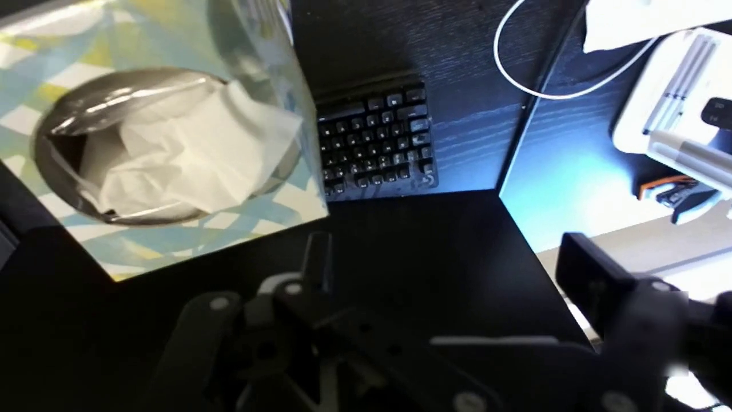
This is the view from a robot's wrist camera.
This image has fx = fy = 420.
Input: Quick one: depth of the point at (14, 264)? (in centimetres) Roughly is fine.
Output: 43 cm
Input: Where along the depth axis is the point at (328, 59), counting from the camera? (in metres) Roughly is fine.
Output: 0.49 m
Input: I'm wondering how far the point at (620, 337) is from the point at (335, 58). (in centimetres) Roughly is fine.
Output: 46 cm
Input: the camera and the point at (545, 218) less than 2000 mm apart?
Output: yes
